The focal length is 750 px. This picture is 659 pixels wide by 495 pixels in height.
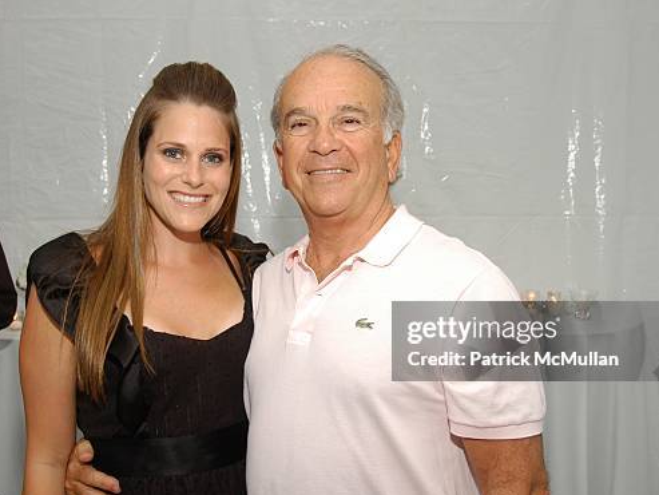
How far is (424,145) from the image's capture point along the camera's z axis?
9.91 ft

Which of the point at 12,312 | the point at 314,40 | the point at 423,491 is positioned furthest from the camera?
the point at 314,40

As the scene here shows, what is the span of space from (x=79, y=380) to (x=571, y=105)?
2273 mm

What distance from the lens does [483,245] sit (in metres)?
3.05

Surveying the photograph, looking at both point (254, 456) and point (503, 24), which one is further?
point (503, 24)

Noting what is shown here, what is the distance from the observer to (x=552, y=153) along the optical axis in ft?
9.92

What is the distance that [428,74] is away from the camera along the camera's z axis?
3005 mm

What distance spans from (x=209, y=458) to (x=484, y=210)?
185 centimetres

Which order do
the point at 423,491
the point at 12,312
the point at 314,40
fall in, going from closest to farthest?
1. the point at 423,491
2. the point at 12,312
3. the point at 314,40

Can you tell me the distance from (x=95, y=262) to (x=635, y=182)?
2295mm

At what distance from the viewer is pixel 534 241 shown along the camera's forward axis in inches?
120

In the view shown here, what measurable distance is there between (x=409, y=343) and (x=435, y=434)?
0.18 meters

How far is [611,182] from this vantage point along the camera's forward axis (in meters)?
3.02

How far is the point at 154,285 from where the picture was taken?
1.60 meters

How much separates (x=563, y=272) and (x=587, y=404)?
754 mm

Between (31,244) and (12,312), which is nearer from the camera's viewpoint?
(12,312)

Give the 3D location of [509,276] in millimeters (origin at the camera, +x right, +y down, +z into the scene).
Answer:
(737, 118, 3081)

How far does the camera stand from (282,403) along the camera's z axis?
140 cm

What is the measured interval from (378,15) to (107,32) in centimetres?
107

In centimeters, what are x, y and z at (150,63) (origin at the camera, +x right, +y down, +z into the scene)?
(-71, -72, 296)

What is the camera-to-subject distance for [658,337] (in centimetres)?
302

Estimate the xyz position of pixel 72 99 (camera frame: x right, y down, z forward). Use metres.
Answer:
(-1.02, -0.59, 2.98)

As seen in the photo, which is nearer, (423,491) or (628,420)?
(423,491)
